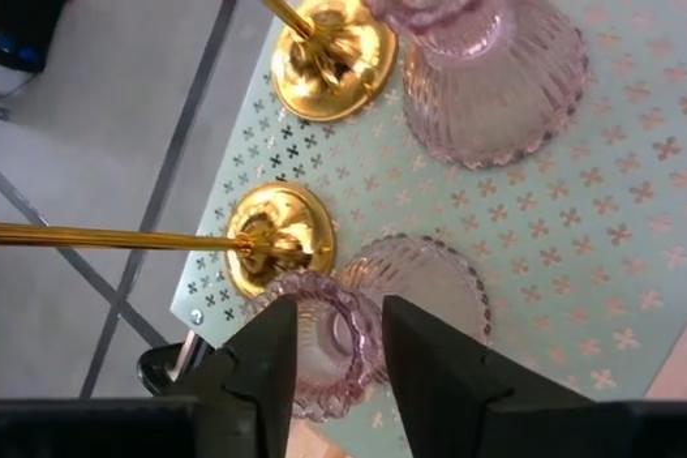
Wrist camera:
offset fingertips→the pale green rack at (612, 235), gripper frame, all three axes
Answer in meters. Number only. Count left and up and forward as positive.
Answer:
(-0.103, +0.004, +0.048)
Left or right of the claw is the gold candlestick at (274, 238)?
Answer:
left
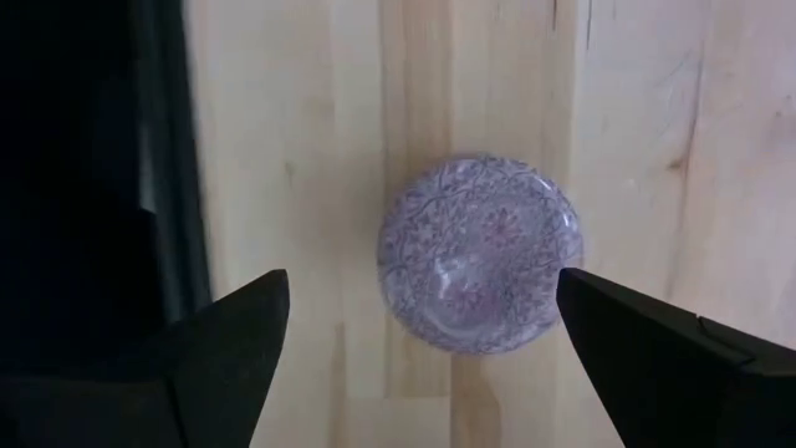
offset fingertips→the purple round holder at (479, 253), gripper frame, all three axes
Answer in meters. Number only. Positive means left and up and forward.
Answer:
(-0.015, +0.003, +0.017)
